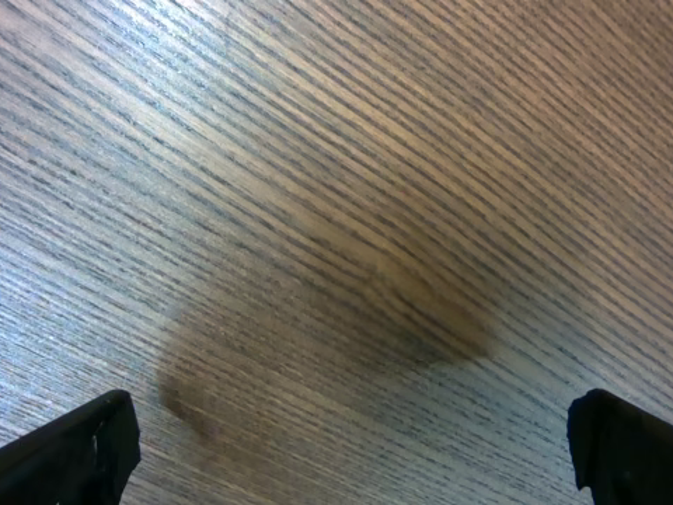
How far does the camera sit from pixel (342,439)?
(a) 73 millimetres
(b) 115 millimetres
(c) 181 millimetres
(b) 115 millimetres
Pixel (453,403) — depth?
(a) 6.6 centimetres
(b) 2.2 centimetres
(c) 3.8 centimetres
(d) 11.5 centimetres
(d) 11.5 centimetres
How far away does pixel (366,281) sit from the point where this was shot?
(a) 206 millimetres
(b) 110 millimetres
(b) 110 millimetres
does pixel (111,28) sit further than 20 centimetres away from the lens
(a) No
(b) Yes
(a) No
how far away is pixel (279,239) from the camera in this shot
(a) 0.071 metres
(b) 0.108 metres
(b) 0.108 metres
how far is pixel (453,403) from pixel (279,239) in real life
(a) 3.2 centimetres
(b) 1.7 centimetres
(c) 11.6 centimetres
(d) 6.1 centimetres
(d) 6.1 centimetres
